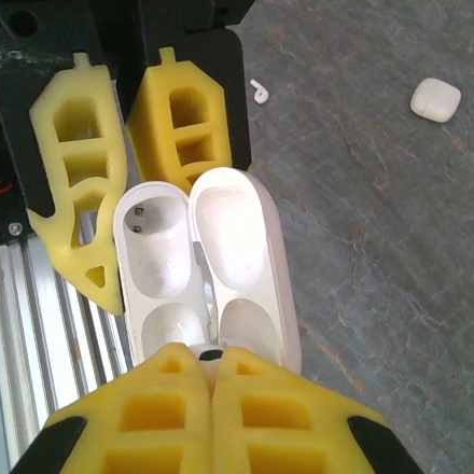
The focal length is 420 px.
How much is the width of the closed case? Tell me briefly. About 1.8 inches.
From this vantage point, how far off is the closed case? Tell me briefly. 17.2 inches from the camera.
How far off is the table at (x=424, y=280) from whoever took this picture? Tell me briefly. Maybe 15.4 inches.
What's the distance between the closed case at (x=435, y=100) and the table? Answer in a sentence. They're about 7.4 inches apart.
